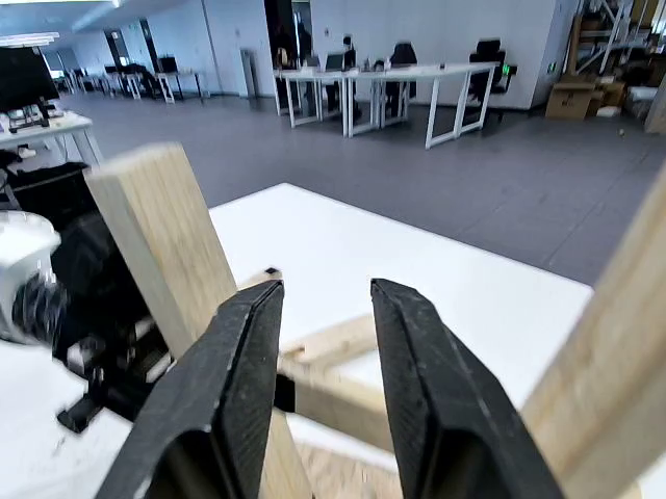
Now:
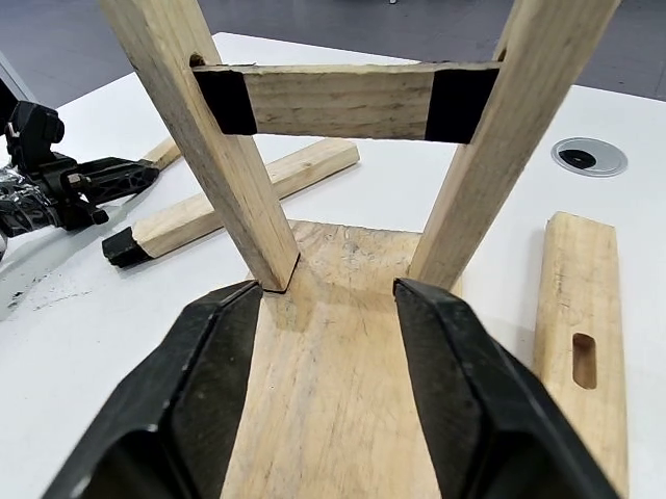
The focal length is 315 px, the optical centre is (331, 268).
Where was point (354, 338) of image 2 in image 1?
out of view
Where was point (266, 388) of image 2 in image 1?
out of view
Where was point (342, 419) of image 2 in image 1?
out of view
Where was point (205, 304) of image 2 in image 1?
on the gripper
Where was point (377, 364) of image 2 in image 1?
out of view
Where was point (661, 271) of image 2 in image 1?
out of view
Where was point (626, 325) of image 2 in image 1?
out of view
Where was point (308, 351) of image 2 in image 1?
out of view
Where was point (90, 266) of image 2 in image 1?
hidden
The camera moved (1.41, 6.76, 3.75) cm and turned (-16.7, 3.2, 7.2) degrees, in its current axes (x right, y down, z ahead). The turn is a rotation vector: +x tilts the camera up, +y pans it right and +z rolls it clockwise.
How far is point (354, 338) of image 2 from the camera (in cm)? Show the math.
Same point in image 1: out of view, so can't triangulate
Depth ≈ 17.9 cm
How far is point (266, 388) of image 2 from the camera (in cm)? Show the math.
Same point in image 1: out of view, so can't triangulate
Depth ≈ 16.8 cm
